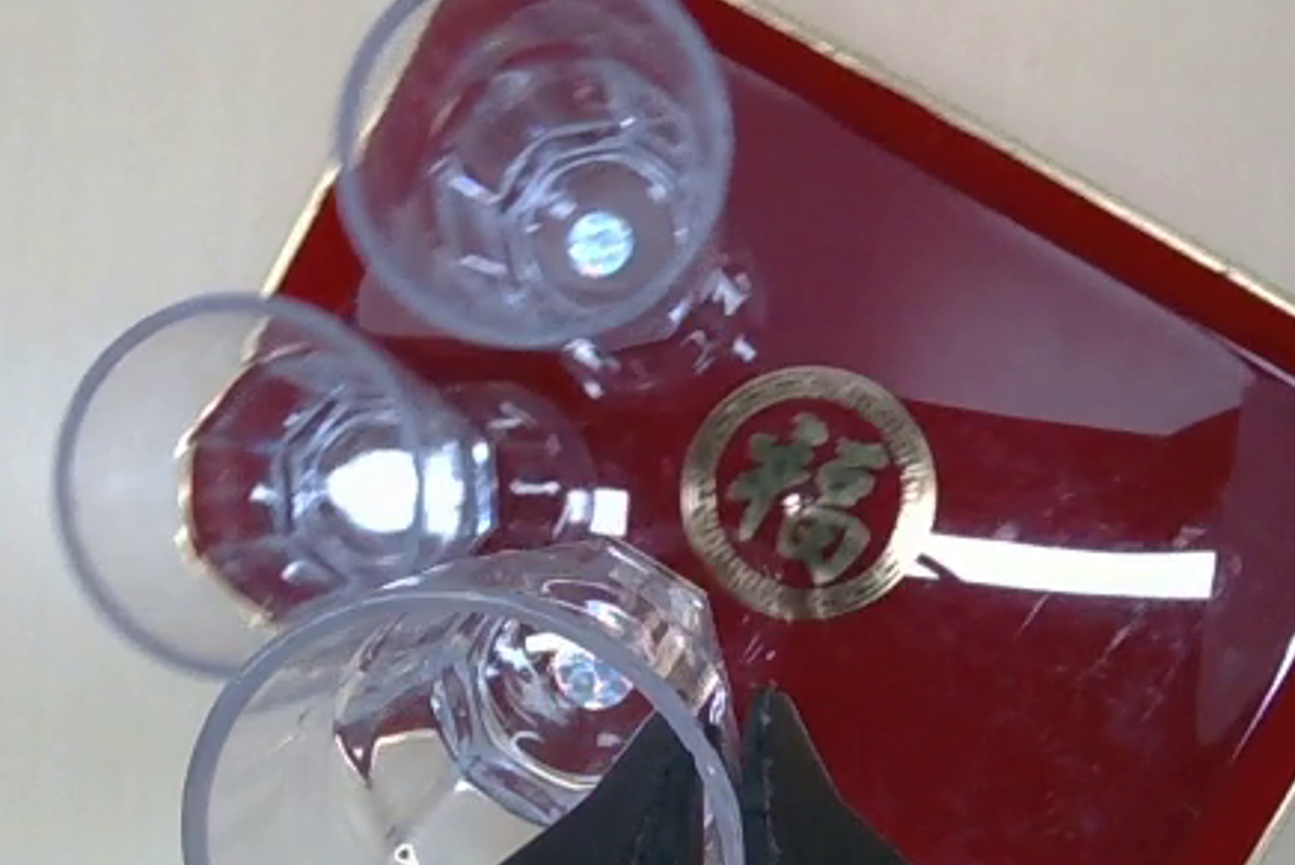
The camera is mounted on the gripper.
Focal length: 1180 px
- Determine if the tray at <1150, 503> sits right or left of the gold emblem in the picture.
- right
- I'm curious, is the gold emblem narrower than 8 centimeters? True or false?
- true
